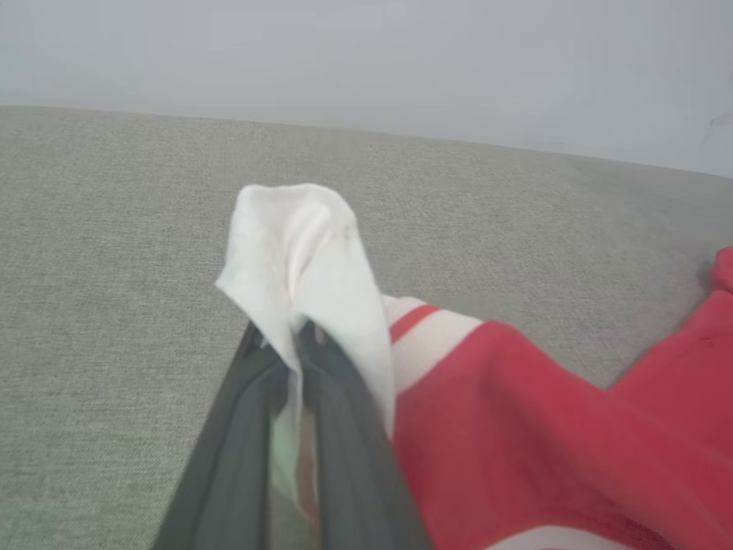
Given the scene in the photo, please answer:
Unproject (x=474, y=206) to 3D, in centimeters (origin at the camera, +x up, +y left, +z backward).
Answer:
(5.3, -8.1, -31.2)

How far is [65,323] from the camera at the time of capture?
0.534ft

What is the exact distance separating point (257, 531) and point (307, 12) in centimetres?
53.2

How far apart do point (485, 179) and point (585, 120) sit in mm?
411

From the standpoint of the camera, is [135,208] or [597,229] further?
[597,229]

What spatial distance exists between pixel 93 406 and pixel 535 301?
23.3cm

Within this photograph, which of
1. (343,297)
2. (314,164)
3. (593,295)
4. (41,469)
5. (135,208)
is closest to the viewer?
(343,297)

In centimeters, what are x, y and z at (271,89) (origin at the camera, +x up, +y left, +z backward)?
(24.6, 12.5, -50.3)

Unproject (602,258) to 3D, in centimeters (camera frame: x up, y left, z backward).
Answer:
(1.2, -16.3, -29.4)

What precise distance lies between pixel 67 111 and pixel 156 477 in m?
0.351

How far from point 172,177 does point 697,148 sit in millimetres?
867

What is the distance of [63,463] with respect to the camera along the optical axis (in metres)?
0.128

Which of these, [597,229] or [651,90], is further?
[651,90]

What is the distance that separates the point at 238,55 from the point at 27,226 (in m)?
0.365

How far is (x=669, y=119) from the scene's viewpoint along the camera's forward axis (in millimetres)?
679

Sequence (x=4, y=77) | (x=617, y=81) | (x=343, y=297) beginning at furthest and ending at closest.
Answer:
(x=617, y=81)
(x=4, y=77)
(x=343, y=297)

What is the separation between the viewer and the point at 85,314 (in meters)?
0.168

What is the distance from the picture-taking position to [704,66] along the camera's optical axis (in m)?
0.623

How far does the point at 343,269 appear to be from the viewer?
0.281ft

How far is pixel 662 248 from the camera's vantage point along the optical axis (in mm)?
324

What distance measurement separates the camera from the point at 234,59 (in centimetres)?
46.8

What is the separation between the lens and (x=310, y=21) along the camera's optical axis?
45.9 centimetres

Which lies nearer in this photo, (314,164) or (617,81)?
(314,164)
